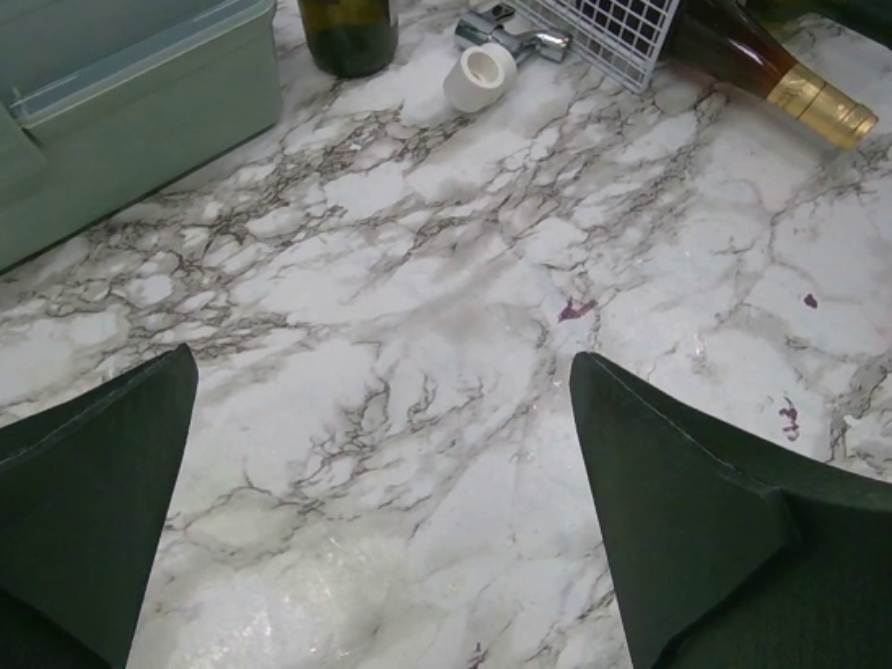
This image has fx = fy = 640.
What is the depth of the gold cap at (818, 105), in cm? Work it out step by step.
Actual size ≈ 6.2 cm
Endpoints: (782, 81), (864, 136)
Size in pixels = √((864 - 782)² + (136 - 81)²) = 99 px
Distance = focal length × actual size / size in pixels = 640 × 6.2 / 99 = 40.1 cm
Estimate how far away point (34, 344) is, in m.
0.403
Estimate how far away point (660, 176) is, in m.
0.448
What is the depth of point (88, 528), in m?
0.101
